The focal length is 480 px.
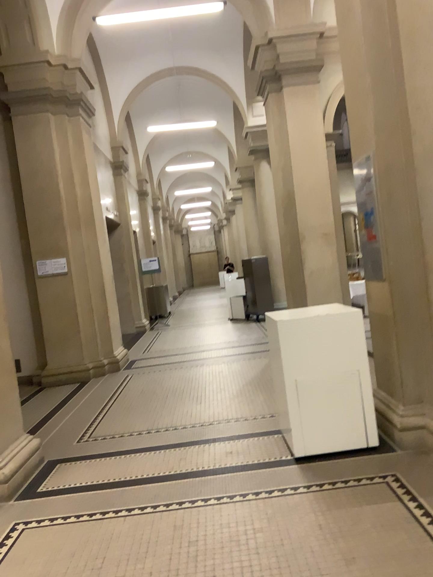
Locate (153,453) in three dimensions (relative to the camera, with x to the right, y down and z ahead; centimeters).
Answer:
(-51, 132, 380)

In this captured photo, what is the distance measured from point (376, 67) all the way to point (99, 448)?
3.62 metres

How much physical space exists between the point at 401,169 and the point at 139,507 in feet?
9.13

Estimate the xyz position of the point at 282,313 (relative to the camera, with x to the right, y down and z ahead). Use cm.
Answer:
(47, 19, 346)

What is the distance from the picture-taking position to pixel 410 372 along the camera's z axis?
11.0ft

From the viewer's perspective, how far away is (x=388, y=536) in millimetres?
2354

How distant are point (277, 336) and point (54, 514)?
6.04ft

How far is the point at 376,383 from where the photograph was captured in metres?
3.69

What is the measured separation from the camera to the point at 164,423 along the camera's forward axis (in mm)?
4441

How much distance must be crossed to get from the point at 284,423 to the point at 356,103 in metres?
2.49

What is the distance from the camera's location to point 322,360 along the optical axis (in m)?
3.35

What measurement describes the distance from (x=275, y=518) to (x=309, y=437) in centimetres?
82

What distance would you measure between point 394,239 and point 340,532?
1.93 metres

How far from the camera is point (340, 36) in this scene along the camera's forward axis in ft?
12.2

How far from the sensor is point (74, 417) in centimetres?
491

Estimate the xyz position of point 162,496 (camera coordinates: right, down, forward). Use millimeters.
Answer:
(-351, 1334, 3061)

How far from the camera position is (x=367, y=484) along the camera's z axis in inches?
113

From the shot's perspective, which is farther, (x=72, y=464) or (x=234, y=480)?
(x=72, y=464)

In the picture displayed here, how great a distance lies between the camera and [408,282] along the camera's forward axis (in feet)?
10.9
